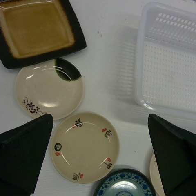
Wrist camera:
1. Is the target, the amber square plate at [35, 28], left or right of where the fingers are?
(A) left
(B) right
(A) left
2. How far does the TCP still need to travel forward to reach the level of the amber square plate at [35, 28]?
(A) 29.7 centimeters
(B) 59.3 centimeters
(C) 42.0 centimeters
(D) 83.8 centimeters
(A) 29.7 centimeters
